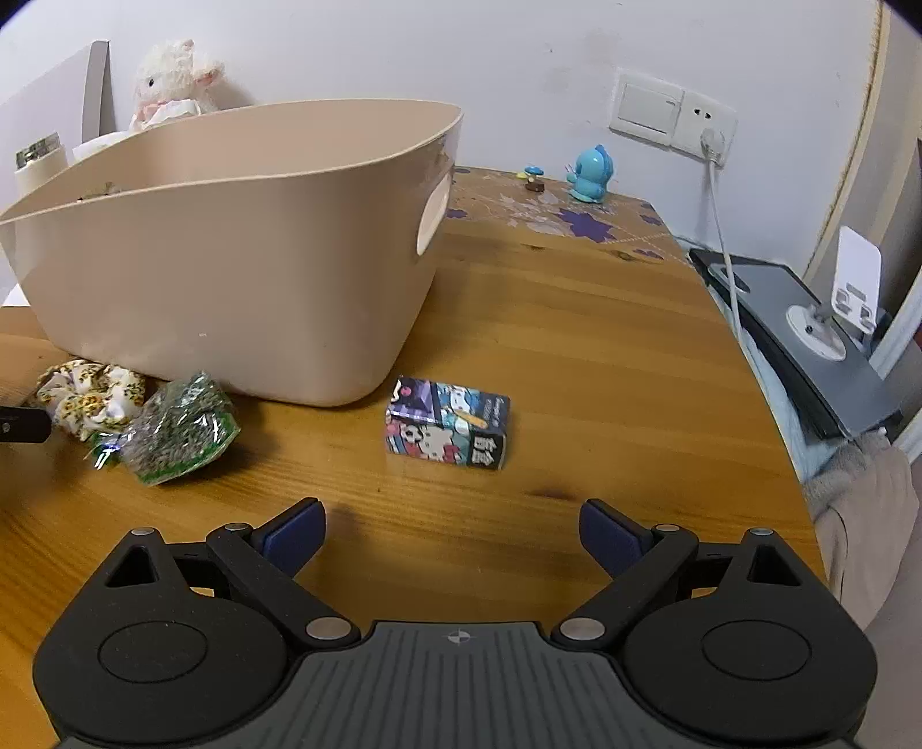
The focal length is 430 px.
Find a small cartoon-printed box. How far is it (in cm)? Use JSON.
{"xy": [446, 424], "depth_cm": 17.3}
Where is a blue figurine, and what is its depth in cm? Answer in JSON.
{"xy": [590, 172], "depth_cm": 42.3}
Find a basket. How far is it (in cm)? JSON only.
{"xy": [230, 253], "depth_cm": 12.7}
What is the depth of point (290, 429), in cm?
19.2
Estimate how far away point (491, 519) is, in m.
0.171
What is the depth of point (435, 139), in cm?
14.7
